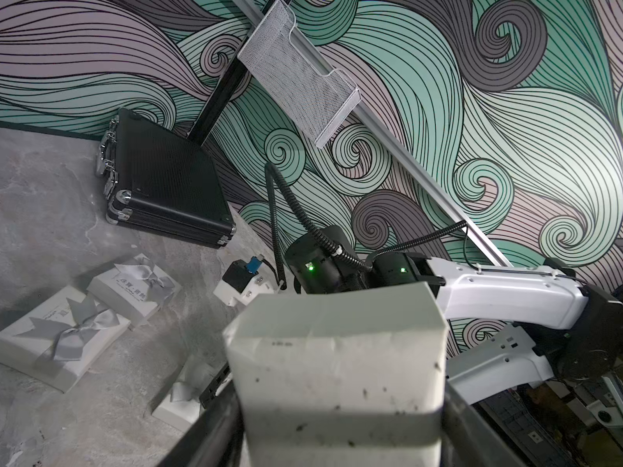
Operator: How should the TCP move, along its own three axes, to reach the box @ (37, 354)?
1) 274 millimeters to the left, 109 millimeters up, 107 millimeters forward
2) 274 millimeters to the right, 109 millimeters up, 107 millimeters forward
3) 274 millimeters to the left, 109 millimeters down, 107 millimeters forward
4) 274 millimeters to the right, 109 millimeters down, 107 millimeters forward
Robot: 3
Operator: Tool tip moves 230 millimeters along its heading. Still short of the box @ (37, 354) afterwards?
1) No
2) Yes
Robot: 1
